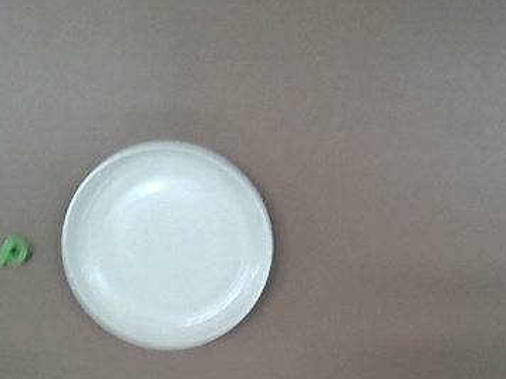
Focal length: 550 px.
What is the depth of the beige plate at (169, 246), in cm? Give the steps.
Actual span: about 20.1 cm
Edge pixels: (61, 245), (273, 245)
Span in the image = 273 - 61 = 212 px
Distance from the camera = focal length * actual span / span in the image = 550 * 20.1 / 212 = 52.1 cm
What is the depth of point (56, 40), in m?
0.506
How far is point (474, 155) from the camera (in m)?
0.547
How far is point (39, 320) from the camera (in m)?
0.559
